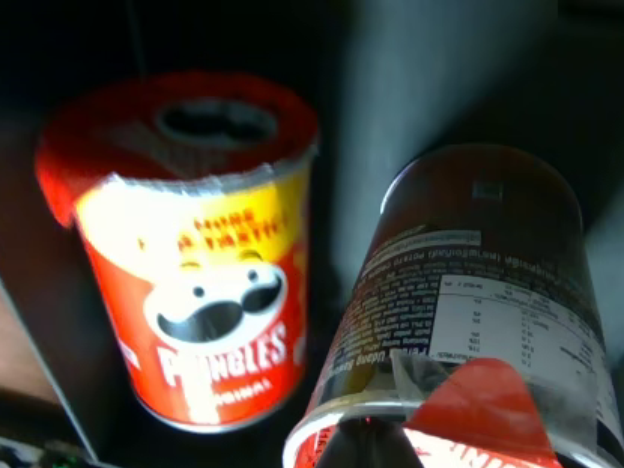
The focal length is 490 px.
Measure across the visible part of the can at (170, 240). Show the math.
Real size ≈ 11.4 cm
Edges: (161, 419), (180, 72)
Apparent size = √((180 − 161)² + (419 − 72)²) = 348 px
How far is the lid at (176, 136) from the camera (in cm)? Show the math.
Real size ≈ 7.2 cm
Edges: (37, 166), (309, 108)
Apparent size = √((309 − 37)² + (166 − 108)²) = 278 px
Depth = focal length × real size / apparent size = 490 × 7.2 / 278 = 12.7 cm
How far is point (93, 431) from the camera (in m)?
0.183
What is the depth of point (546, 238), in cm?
12.2
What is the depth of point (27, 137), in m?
0.130
